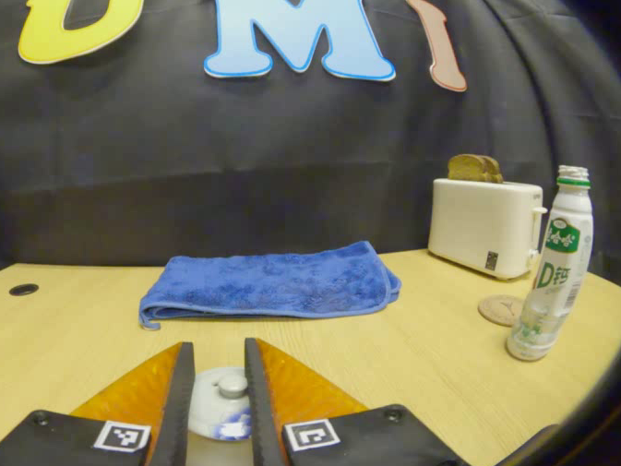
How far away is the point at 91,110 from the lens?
0.360 m

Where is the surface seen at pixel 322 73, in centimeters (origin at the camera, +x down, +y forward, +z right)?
(-31.7, 46.0, 4.4)

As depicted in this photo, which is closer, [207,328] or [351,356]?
[351,356]

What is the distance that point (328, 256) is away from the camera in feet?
1.566

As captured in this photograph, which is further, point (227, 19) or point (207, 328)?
point (227, 19)

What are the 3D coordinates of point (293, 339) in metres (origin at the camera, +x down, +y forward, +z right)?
(0.128, 0.298, -0.011)

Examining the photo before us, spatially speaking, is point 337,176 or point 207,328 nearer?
point 207,328

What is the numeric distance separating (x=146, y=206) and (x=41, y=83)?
1.206 feet

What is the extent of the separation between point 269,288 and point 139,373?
0.263 metres

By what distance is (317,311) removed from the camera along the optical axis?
346 millimetres

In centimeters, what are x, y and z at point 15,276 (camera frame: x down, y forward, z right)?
(11.2, 35.2, -55.9)

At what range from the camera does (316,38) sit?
1.450ft

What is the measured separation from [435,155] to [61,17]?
845 millimetres

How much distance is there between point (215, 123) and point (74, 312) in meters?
0.396

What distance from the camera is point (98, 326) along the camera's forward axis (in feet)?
0.876

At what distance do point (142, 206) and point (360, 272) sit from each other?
1.210 feet

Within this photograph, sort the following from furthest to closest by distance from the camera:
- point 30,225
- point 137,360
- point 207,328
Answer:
1. point 30,225
2. point 207,328
3. point 137,360

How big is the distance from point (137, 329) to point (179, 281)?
100 millimetres

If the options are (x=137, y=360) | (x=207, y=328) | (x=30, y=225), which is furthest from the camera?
(x=30, y=225)

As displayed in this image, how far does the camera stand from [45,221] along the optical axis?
0.387 m

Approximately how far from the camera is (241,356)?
0.849 ft

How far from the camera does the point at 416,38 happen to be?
49.9cm

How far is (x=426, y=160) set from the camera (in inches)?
21.87
